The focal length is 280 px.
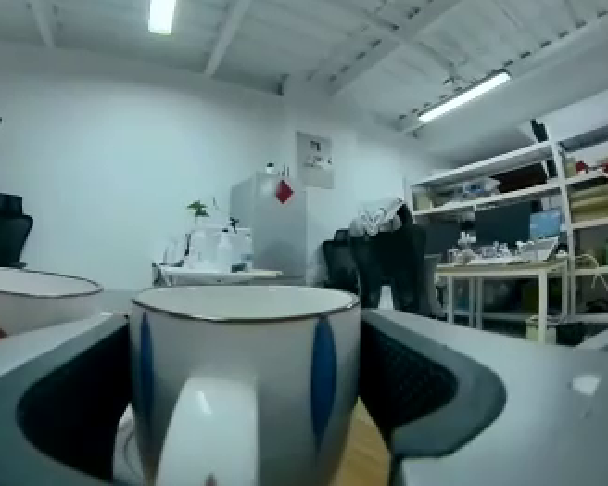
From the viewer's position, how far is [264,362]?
0.076 meters

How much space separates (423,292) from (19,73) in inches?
150.44

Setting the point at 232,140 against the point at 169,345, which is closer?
the point at 169,345

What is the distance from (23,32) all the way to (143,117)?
1.697m

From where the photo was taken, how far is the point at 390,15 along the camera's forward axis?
6.812ft

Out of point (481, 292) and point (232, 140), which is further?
point (481, 292)

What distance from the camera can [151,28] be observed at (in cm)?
150.5

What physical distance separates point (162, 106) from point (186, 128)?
0.340 metres

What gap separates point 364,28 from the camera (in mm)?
2267

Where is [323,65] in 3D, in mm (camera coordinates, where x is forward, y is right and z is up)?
(2850, 304, 1999)

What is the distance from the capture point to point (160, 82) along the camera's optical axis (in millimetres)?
2261

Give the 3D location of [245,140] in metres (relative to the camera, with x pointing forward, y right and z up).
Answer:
(2.761, -0.593, 1.078)

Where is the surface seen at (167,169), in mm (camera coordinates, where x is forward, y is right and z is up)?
(2311, -1248, 653)

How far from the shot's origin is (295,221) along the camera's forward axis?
2349 mm

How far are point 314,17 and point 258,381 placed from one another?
288.8cm

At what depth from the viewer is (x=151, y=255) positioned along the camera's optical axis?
2.240 meters

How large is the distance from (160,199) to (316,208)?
160.1 centimetres

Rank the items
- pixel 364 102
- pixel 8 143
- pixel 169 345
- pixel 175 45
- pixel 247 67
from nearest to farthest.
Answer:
1. pixel 169 345
2. pixel 8 143
3. pixel 175 45
4. pixel 247 67
5. pixel 364 102

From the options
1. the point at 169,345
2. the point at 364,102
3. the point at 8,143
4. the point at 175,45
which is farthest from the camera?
the point at 364,102

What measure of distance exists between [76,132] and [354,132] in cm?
315.7

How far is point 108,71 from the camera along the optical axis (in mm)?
1951

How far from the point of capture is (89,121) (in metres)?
1.884

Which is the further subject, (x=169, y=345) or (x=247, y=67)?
(x=247, y=67)
